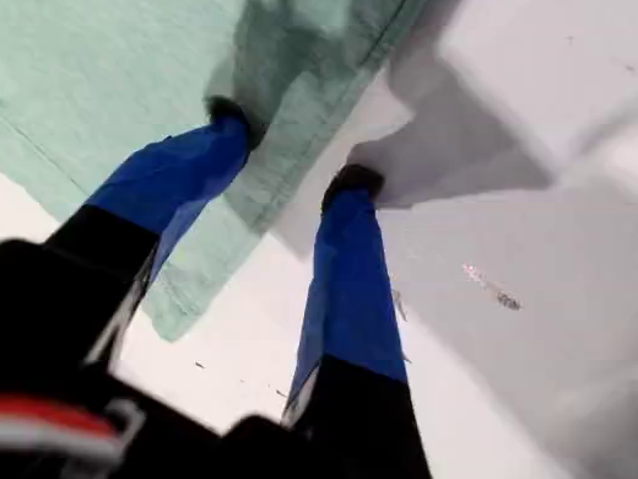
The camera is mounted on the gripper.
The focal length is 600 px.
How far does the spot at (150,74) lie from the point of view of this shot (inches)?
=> The depth is 7.0 in.
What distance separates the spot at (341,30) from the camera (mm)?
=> 138 mm.
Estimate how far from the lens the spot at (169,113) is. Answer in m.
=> The camera is 0.182 m from the spot at (169,113).
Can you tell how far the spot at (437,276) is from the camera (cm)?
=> The depth is 16.4 cm.
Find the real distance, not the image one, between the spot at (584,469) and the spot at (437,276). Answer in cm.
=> ~7.1 cm
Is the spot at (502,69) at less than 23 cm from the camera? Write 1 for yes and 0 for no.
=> 1
